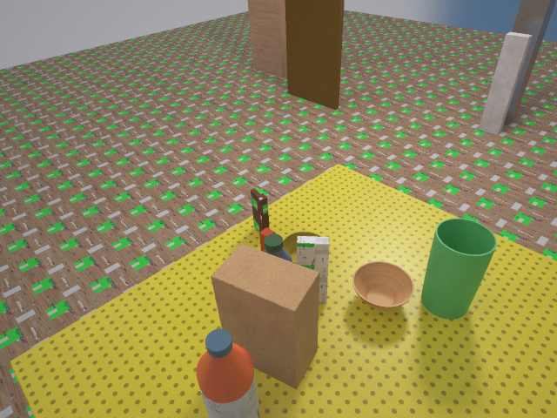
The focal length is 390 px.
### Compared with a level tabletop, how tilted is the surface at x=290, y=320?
90 deg

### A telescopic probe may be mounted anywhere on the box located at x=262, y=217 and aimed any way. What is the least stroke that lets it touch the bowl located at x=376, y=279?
225 mm

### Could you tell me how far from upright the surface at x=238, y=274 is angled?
90 deg

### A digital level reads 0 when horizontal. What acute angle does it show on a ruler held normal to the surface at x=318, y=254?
0 deg

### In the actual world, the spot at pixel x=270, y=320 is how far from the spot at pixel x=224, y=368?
93 mm

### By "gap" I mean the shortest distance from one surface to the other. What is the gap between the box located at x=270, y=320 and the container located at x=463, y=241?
211 mm

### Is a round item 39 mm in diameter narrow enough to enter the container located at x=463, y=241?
yes

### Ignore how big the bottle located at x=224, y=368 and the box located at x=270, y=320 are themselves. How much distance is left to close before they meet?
42 mm

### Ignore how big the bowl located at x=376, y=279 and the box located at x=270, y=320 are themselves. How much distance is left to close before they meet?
106 mm

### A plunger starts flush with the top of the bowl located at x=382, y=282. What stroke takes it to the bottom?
43 mm

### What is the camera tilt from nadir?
53 deg

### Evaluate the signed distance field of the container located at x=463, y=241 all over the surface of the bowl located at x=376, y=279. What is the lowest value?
19 mm

